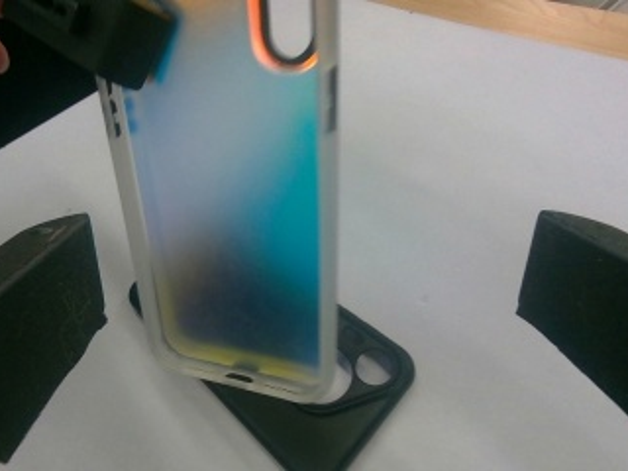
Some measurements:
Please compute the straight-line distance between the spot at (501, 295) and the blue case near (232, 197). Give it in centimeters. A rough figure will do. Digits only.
16
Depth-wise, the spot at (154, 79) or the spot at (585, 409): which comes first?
spot at (154, 79)
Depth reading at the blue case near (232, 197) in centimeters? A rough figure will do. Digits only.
13
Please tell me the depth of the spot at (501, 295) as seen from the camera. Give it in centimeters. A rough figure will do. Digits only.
23
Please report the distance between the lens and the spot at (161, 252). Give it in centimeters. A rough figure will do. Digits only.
15
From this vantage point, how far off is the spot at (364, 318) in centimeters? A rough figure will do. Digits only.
23
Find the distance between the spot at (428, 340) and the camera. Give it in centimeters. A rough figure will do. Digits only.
22
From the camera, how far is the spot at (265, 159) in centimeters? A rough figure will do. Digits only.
13
